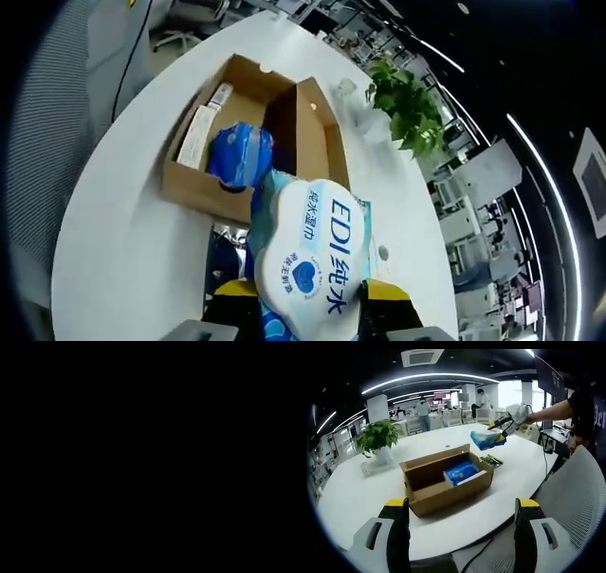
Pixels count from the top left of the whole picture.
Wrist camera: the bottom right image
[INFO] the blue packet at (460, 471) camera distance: 36.0cm
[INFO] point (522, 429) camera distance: 378.9cm
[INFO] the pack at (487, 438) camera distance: 37.0cm
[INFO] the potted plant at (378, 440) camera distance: 43.9cm
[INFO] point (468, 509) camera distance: 29.1cm
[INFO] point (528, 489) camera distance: 32.3cm
